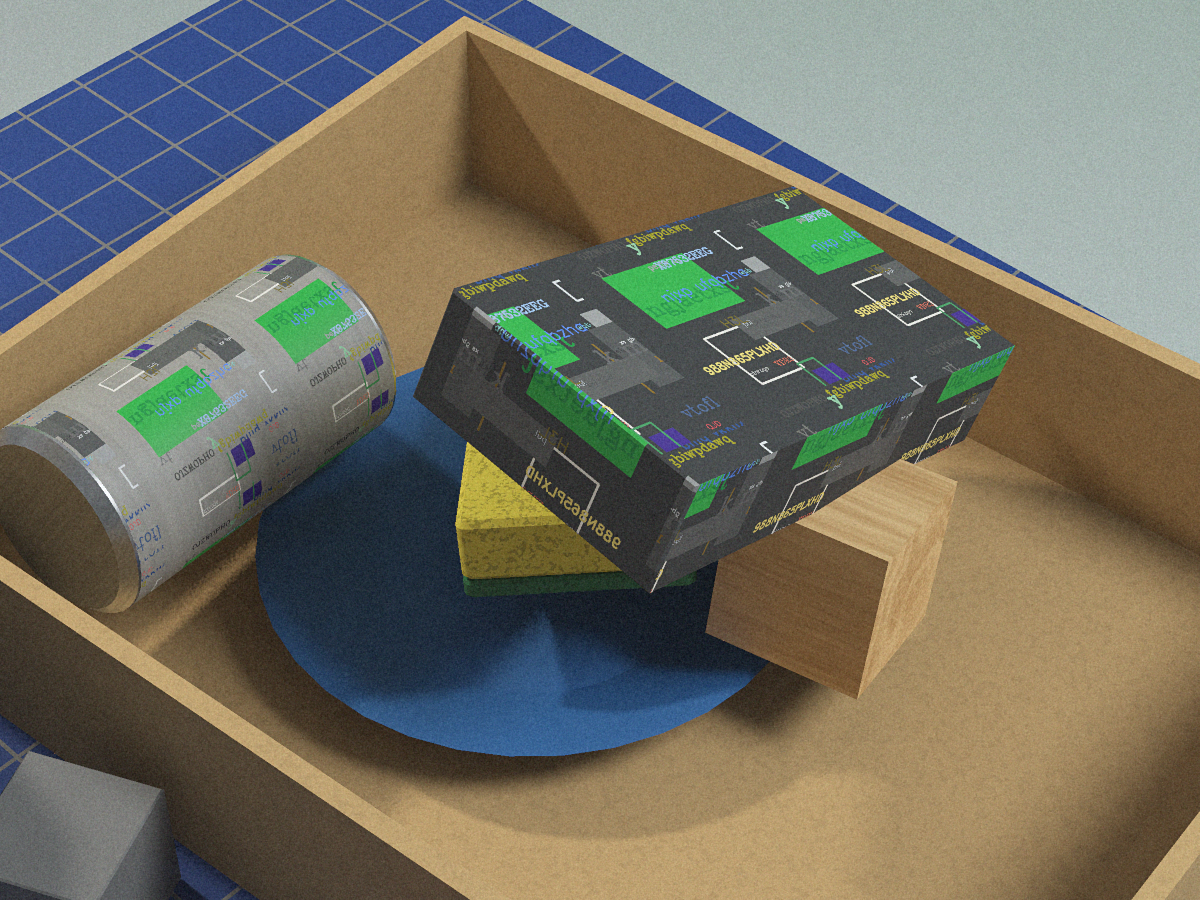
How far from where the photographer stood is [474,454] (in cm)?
78.0

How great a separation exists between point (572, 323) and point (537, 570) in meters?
0.096

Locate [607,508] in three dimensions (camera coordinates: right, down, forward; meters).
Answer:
(0.002, 0.016, 0.667)

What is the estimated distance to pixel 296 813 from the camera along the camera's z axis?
2.223 ft

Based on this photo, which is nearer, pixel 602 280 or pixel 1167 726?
pixel 602 280

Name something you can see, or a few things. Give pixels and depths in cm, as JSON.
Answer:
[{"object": "can", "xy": [193, 431], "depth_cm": 74.4}]

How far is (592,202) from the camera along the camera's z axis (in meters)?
0.924

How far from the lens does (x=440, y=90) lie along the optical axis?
0.919m

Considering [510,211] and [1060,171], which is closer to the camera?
[510,211]

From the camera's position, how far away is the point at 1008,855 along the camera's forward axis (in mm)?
737

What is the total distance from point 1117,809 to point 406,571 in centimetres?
24.0

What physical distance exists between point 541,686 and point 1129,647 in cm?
19.0

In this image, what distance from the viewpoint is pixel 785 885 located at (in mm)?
729

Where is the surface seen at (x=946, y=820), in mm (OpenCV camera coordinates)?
(105, 112, 746)

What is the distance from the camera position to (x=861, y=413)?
70.6 cm

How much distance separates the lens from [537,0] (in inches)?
98.93

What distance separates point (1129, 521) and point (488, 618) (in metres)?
0.220

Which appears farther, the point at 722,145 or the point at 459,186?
the point at 459,186
